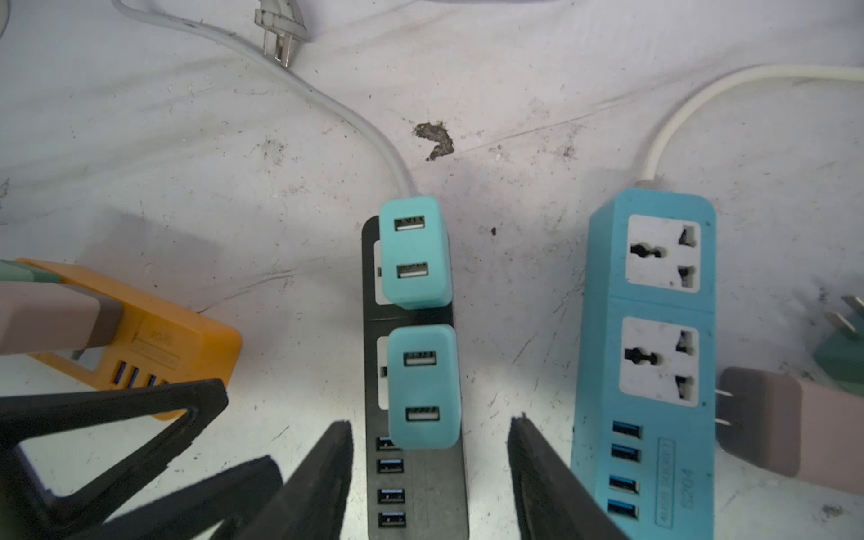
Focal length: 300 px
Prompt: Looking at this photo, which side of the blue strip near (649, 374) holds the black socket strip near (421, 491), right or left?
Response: left

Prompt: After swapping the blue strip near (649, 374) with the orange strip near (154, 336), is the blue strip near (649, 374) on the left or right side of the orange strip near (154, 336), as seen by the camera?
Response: left

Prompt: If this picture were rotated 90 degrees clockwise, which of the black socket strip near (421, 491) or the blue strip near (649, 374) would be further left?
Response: the black socket strip

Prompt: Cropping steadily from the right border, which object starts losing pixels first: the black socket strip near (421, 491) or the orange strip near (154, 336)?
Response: the black socket strip

